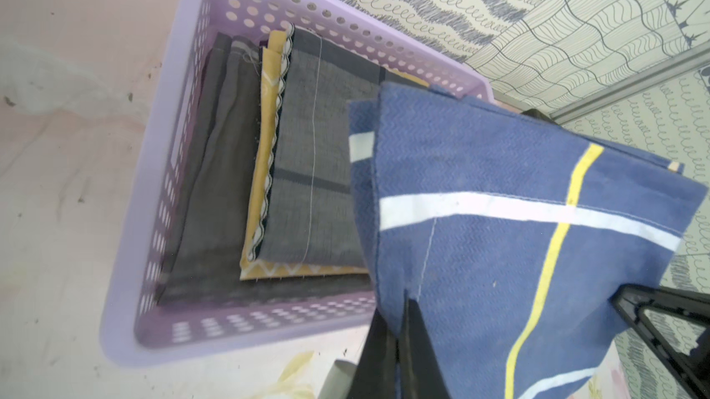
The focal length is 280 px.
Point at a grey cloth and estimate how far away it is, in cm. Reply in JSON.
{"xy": [310, 231], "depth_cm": 19.8}
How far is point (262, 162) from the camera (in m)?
0.211
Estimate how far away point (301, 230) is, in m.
0.195
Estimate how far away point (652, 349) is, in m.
0.180
